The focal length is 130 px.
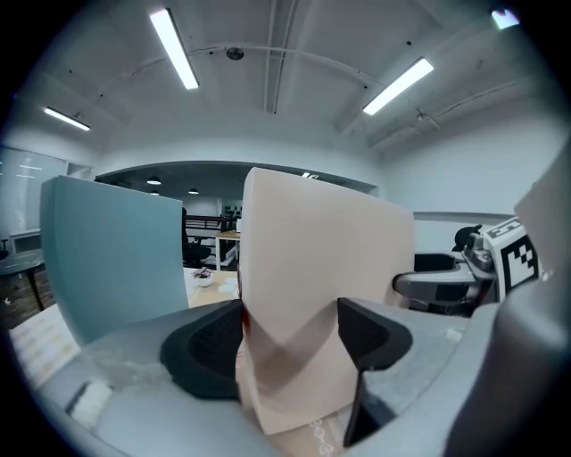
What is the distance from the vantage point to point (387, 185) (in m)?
2.62

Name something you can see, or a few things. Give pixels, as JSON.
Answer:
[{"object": "beige box", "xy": [321, 259]}, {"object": "blue box", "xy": [115, 259]}]

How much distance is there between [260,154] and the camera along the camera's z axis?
7.660 ft

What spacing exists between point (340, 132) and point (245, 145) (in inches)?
80.43

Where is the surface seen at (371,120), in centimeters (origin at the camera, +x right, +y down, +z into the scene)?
(166.5, -228.3, 202.0)

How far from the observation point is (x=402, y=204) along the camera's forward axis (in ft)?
7.41

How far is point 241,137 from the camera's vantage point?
222.6 centimetres

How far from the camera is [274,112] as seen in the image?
7.256ft

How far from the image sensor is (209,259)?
2.56 m

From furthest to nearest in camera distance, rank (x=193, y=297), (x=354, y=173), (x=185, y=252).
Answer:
1. (x=354, y=173)
2. (x=185, y=252)
3. (x=193, y=297)

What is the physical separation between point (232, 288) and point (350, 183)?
461.3 cm

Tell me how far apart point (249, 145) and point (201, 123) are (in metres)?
1.20

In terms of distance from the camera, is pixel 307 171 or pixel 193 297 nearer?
pixel 193 297

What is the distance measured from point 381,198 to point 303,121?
244.7 centimetres

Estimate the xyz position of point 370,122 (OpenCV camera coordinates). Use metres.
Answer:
(1.675, -2.285, 2.077)

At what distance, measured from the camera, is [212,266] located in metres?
2.35

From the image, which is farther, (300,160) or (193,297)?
(300,160)

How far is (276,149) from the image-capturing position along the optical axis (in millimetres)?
2373
